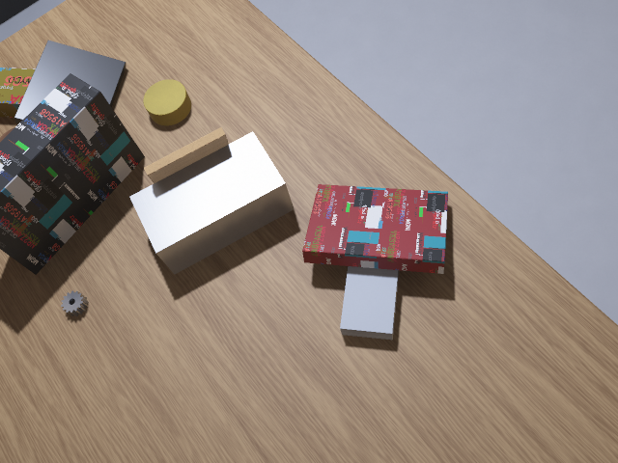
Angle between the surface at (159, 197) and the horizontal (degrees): 0
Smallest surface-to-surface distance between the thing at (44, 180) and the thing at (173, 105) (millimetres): 39
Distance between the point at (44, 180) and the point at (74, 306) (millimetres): 121
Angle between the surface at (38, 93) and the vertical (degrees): 68
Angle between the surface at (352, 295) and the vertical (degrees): 90
